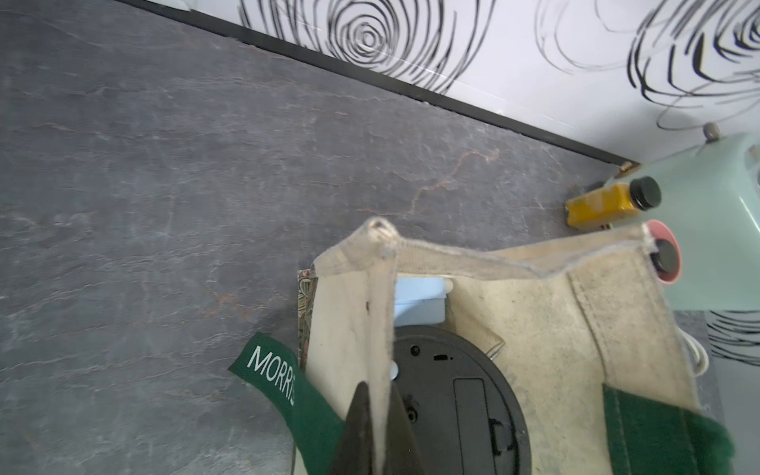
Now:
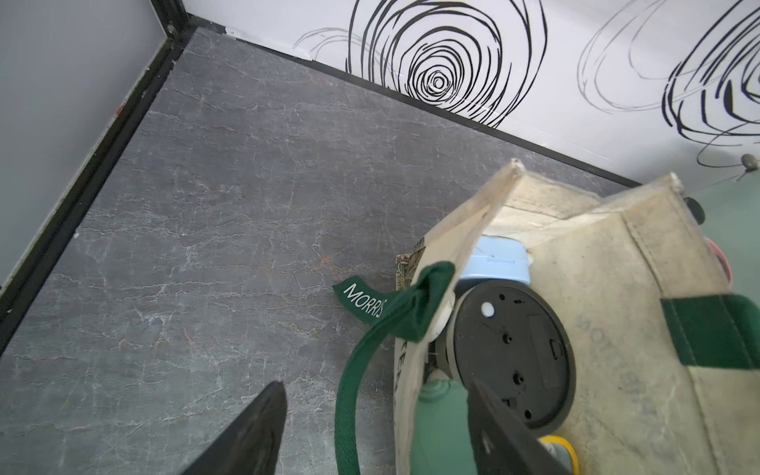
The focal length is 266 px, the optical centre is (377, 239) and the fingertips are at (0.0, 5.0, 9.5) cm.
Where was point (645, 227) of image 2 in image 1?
[597, 293]
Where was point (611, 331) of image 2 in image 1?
[537, 398]
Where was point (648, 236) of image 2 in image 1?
[599, 305]
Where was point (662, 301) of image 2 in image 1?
[604, 387]
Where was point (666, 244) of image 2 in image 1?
[622, 320]
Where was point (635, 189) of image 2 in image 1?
[591, 240]
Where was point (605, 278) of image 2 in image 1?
[538, 334]
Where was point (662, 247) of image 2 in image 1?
[616, 322]
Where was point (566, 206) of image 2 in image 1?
[485, 271]
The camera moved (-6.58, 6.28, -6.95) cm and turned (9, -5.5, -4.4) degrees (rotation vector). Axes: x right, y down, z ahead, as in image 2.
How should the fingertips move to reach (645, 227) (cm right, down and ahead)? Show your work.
Match in image 1: (597, 293)
Lens distortion: small
With the camera's turn undone = (597, 293) rotated by (-9, 5.5, 4.4) degrees = (651, 367)
Shift in y = 367 - 227 = 140 px
Pixels from centre = 367 - 239 = 128 px
Depth = (focal length * move down - pixels from centre * move ahead) / shift = (266 * 6.28 - 128 * (-6.95)) / 140 = (1670.48 - (-889.6)) / 140 = 2560.08 / 140 = 18.3 cm
Right of the camera = (x - centre x) * depth / focal length = (645 - 377) * 18.3 / 266 = 18.4 cm
Down from the camera = (y - centre y) * depth / focal length = (227 - 239) * 18.3 / 266 = -0.8 cm
Offset = (right, down, depth) - fingertips = (18.4, -0.8, 18.3) - (0.0, 5.0, 9.5) = (18.4, -5.8, 8.8) cm
Between the fingers? no
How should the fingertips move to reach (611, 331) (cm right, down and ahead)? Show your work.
Match in image 1: (537, 398)
Lens distortion: small
With the camera's turn undone = (537, 398) rotated by (-9, 5.5, 4.4) degrees = (581, 492)
Shift in y = 492 - 331 = 161 px
Pixels from centre = 492 - 239 = 253 px
Depth = (focal length * move down - pixels from centre * move ahead) / shift = (266 * 6.28 - 253 * (-6.95)) / 161 = (1670.48 - (-1758.35)) / 161 = 3428.83 / 161 = 21.3 cm
Right of the camera ~ 18.8 cm
Down from the camera ~ 6.9 cm
Offset = (right, down, depth) - fingertips = (18.8, 6.9, 21.3) - (0.0, 5.0, 9.5) = (18.8, 1.9, 11.8) cm
Between the fingers? no
